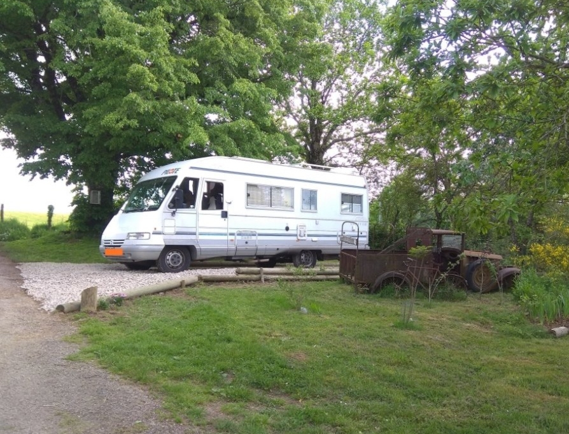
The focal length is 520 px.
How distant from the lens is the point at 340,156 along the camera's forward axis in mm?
27266

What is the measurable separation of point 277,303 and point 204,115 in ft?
26.9

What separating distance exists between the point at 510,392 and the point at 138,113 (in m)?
12.4

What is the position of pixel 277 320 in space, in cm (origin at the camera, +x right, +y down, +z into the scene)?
(-11, 158, 790)

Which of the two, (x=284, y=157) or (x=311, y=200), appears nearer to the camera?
(x=311, y=200)

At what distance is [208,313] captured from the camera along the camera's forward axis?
8.02 meters

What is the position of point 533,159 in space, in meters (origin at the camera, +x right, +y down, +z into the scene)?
(2.24, -0.52, 4.66)

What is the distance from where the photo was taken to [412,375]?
5605 mm

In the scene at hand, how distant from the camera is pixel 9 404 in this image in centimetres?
452

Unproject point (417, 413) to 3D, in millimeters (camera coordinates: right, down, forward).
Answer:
(1180, 1735, 4594)

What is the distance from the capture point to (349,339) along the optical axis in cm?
698

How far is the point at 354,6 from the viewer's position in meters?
24.6

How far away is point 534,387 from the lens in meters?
5.43

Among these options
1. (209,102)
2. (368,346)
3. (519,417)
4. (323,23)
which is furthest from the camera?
(323,23)

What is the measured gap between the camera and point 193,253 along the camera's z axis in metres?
13.4

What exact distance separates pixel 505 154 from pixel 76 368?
4.85 m

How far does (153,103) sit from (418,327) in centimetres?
970

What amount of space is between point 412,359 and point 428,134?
2.73 metres

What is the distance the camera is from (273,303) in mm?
9188

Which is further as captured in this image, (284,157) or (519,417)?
(284,157)

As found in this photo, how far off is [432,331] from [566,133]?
397 cm

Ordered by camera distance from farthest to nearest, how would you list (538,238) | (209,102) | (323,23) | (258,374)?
(323,23), (209,102), (538,238), (258,374)
